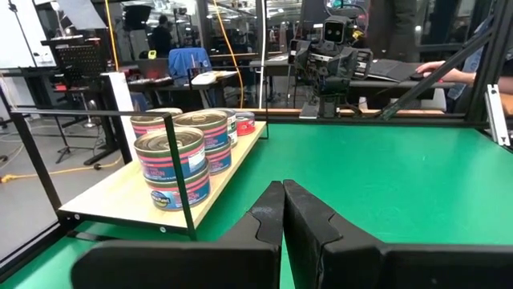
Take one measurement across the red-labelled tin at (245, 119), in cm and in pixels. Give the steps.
True span ~ 5.2 cm
Opposite edges: (245, 111), (245, 134)
Span in pixels = 134 - 111 = 23 px
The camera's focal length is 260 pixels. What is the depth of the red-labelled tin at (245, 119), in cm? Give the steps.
Depth = focal length * true span / span in pixels = 260 * 5.2 / 23 = 58.8 cm
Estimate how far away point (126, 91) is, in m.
1.849
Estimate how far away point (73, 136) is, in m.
3.270
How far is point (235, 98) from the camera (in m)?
2.858
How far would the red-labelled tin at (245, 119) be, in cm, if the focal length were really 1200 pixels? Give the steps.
Depth = focal length * true span / span in pixels = 1200 * 5.2 / 23 = 271.3 cm
